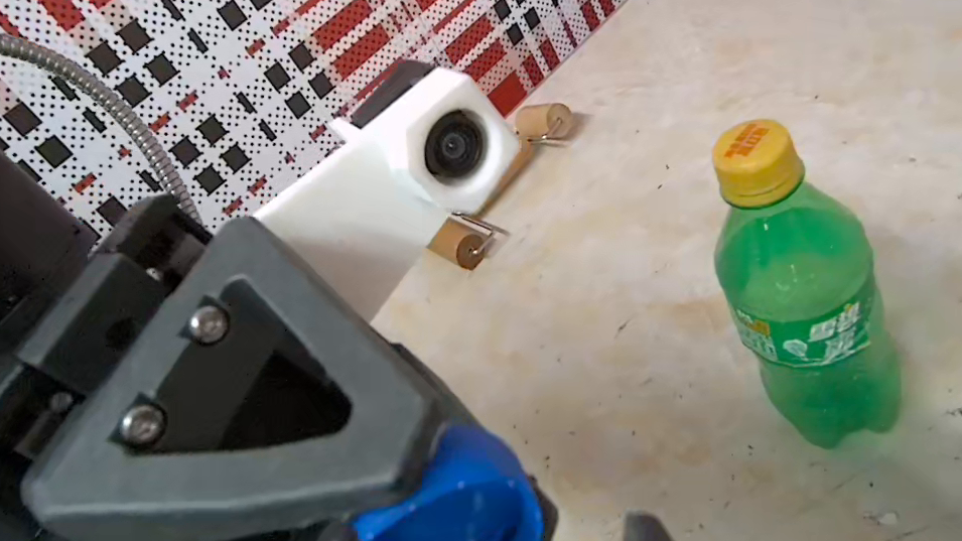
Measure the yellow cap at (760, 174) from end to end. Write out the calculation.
True span ≈ 3.1 cm
Edges: (743, 123), (770, 203)
Apparent span = √((770 - 743)² + (203 - 123)²) = 84 px
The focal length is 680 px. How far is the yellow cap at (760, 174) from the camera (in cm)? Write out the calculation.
Distance from the camera = focal length · true span / apparent span = 680 · 3.1 / 84 = 25.1 cm
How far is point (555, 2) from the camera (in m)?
0.841
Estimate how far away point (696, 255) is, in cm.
46.0
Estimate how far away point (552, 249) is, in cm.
54.0
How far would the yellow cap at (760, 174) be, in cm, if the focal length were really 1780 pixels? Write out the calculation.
Distance from the camera = focal length · true span / apparent span = 1780 · 3.1 / 84 = 65.7 cm
